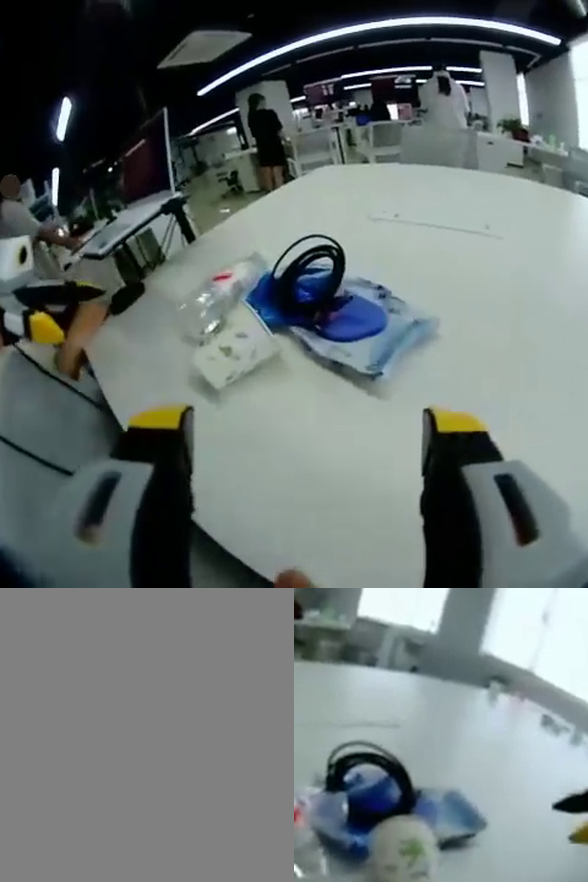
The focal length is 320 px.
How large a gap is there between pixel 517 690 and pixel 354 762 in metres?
2.665

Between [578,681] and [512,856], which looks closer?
[512,856]

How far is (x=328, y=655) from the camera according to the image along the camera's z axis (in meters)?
3.191

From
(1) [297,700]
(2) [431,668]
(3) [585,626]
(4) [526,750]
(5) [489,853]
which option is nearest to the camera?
(5) [489,853]

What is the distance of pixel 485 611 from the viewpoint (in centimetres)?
307.5

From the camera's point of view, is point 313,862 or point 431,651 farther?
point 431,651

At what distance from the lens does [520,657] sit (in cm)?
286.6

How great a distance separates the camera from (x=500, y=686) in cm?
171.0

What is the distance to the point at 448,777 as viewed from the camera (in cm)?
57.6

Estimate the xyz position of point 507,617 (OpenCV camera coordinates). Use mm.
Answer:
(690, -1113, 2915)

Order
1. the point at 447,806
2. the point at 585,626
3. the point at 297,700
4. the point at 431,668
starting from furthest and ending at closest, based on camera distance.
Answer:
1. the point at 431,668
2. the point at 585,626
3. the point at 297,700
4. the point at 447,806

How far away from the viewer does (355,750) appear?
0.551m

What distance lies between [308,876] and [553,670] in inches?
108.44

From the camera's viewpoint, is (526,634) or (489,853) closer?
(489,853)

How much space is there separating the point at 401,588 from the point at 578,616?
2.299m

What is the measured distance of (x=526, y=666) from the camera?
283.3cm

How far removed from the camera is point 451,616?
10.996ft

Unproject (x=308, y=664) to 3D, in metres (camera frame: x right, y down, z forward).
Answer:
(-0.464, -0.272, 1.102)

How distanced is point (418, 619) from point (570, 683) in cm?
195.4

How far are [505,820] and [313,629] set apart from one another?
3.482 meters

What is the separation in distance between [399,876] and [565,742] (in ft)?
4.120

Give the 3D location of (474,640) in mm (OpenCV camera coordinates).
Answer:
(377, -944, 3172)

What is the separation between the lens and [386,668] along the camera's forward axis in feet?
10.772
